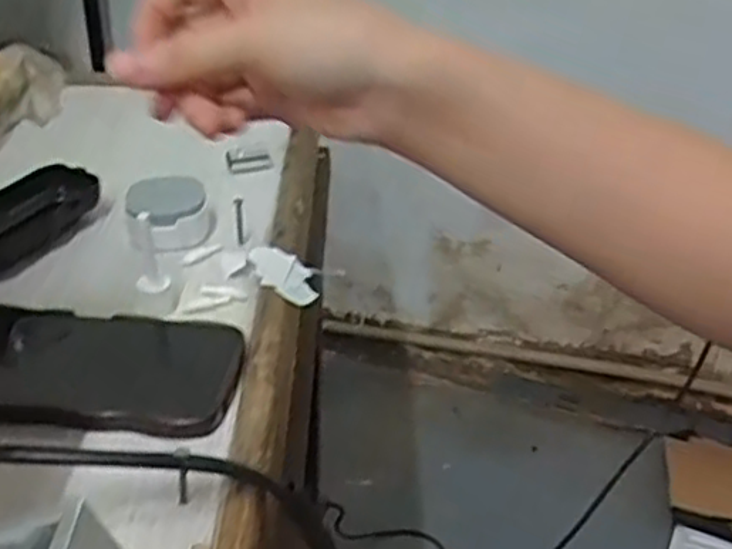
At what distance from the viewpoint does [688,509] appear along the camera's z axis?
131.7 cm

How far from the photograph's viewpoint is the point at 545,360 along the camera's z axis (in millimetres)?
1517

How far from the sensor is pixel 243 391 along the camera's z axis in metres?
0.439

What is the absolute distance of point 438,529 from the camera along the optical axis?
1304 millimetres

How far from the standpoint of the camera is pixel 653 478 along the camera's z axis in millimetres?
1332

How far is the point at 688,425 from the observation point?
1484 millimetres

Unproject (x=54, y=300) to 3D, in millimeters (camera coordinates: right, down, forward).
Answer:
(-180, 15, 496)

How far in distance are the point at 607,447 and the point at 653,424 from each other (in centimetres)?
8.6

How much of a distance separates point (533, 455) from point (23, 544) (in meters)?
1.287

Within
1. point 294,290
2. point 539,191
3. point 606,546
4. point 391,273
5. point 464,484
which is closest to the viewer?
point 539,191

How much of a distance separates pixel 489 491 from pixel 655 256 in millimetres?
1094

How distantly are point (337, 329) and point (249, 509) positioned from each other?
124.4 centimetres

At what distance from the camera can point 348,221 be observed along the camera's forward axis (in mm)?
1483

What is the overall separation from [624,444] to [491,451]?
0.823 ft

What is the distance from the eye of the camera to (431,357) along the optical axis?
1.582 meters

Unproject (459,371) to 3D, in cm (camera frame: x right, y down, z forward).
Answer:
(17.0, 17.7, 158.3)

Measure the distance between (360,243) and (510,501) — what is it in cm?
49.1

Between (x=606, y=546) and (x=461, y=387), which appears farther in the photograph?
(x=461, y=387)

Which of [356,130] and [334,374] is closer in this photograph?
[356,130]

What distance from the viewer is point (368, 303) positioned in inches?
63.08

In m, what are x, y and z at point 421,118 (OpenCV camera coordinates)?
(0.022, -0.062, 0.345)

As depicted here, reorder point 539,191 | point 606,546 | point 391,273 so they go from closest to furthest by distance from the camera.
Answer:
point 539,191 → point 606,546 → point 391,273

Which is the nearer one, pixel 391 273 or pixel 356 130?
pixel 356 130
